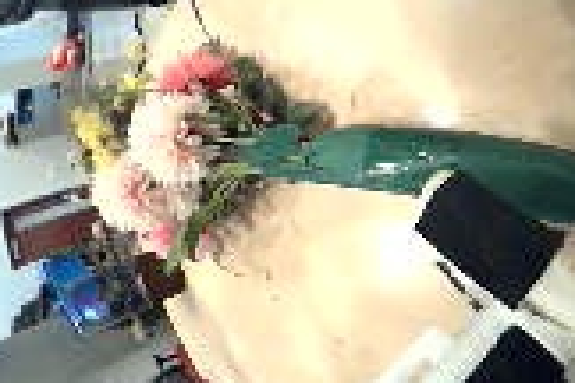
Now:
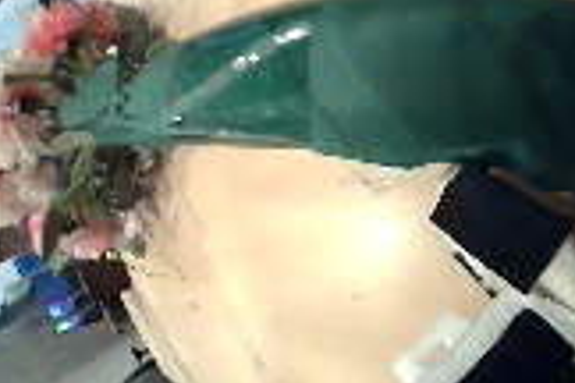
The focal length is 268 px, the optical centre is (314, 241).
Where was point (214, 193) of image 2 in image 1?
[325, 213]
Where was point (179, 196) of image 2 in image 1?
[283, 214]
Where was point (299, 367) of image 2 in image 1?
[379, 340]
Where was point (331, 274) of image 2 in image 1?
[418, 268]
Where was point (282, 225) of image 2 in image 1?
[384, 236]
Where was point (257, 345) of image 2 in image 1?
[340, 329]
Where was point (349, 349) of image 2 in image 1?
[424, 319]
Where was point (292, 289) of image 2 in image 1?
[385, 279]
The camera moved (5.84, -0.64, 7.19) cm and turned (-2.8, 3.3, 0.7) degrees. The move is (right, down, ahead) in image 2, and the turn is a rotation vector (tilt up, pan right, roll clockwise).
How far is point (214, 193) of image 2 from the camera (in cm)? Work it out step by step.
Match in image 1: (325, 213)
Lens distortion: small
Corrected for the turn = (325, 213) rotated by (2.8, -3.3, -0.7) degrees = (309, 200)
Parallax in x = 309 − 214 = 95 px
Pixels from centre = 309 − 314 = -5 px
Depth = (focal length × move right − pixels from centre × move ahead) ÷ parallax = (268 × 5.84 − (-5) × 7.19) ÷ 95 = (1565.12 − (-35.95)) ÷ 95 = 1601.07 ÷ 95 = 16.9 cm
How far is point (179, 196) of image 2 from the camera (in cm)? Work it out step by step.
Match in image 1: (283, 214)
Lens distortion: too large to triangulate
Estimated depth ≈ 19.6 cm
